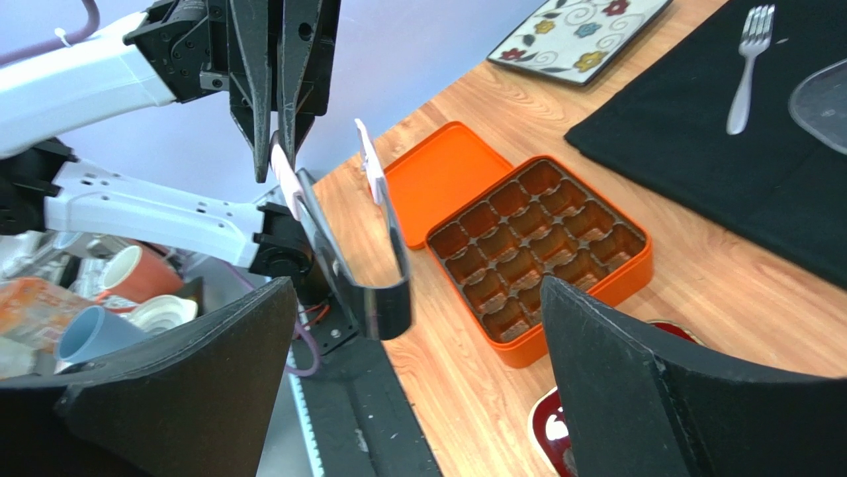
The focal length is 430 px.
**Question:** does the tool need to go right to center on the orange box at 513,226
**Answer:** Yes

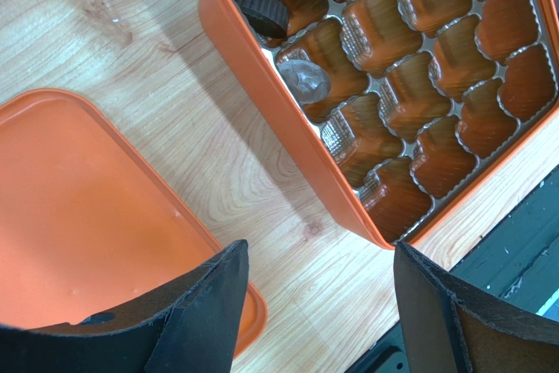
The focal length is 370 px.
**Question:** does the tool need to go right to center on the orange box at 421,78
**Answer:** Yes

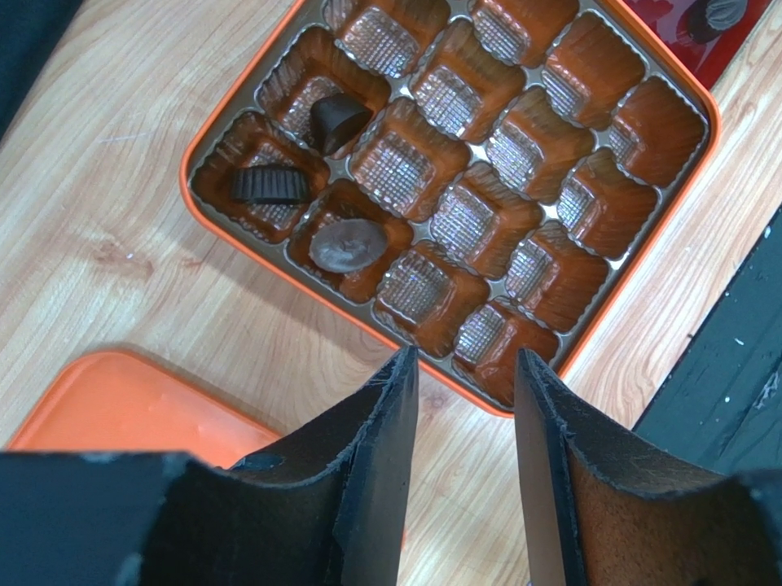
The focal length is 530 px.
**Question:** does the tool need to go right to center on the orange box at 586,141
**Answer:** Yes

